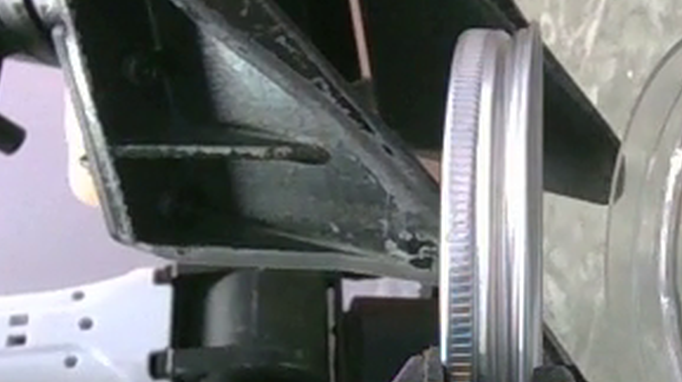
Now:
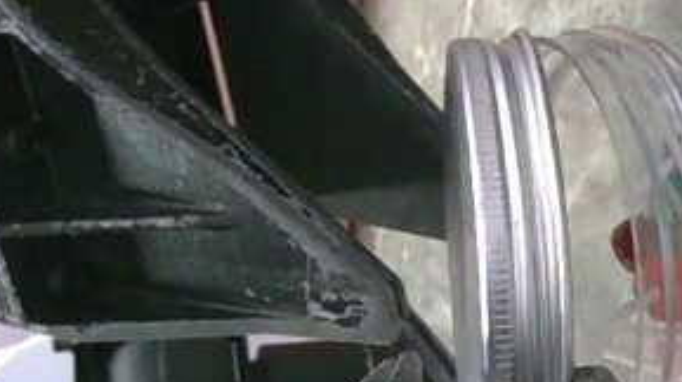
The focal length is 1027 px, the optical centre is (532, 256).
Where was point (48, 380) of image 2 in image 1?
[147, 313]
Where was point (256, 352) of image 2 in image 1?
[349, 303]
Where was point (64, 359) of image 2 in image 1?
[164, 291]
